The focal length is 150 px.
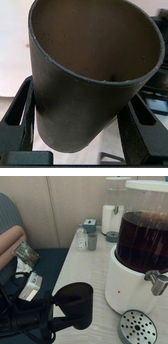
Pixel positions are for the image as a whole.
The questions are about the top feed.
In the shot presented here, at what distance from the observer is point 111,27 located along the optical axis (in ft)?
0.462

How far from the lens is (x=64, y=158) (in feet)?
0.872

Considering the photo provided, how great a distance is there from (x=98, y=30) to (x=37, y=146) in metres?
0.226

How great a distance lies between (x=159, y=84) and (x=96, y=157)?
36.7 centimetres

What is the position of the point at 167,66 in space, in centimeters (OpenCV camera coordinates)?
(24.6, -5.3, 49.6)

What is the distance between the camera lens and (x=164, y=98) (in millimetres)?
535

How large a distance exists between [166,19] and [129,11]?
361 mm

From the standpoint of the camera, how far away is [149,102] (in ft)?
1.667

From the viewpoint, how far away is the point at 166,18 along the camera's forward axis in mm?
425

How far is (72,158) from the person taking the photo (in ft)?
0.889

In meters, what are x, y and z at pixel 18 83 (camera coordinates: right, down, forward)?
(-0.135, -0.002, 0.295)

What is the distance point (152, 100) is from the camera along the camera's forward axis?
0.519 m
